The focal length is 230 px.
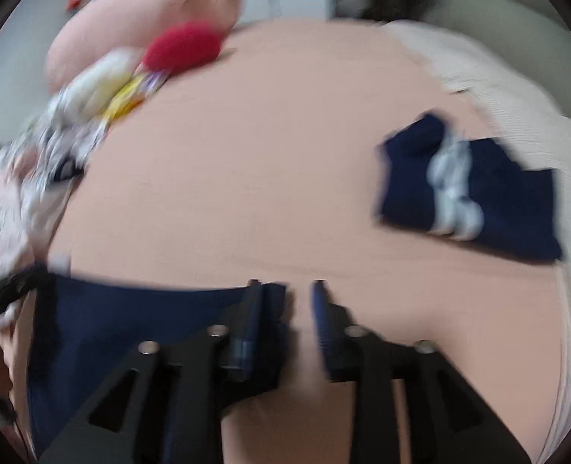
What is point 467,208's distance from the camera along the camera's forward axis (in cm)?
12.4

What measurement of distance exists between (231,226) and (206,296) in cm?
5.4

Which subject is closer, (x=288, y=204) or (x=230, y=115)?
(x=288, y=204)

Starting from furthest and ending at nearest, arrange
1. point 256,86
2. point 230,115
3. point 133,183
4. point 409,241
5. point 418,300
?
1. point 256,86
2. point 230,115
3. point 133,183
4. point 409,241
5. point 418,300

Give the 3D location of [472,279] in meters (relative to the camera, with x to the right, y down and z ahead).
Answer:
(0.136, 0.036, 0.124)

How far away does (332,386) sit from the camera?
104 mm

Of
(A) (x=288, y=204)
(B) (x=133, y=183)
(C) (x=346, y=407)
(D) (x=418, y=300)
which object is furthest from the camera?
(B) (x=133, y=183)

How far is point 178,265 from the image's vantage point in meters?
0.149

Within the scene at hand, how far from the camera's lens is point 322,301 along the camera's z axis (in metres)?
0.104

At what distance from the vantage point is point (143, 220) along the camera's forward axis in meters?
0.173

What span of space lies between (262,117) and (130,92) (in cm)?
30.7

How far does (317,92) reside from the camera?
0.848 ft

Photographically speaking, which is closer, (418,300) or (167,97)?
(418,300)

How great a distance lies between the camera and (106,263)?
0.502ft

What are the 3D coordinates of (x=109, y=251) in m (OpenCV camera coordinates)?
(-0.153, 0.019, 0.159)

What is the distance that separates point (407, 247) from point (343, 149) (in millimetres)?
107

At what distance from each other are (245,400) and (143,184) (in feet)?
0.677

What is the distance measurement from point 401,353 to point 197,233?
0.149 metres

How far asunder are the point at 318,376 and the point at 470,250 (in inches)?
5.58

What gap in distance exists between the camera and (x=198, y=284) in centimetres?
14.2

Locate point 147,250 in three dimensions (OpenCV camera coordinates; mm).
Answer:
(-108, 15, 157)

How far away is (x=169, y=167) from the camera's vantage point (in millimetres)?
204

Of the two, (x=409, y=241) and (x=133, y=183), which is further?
(x=133, y=183)
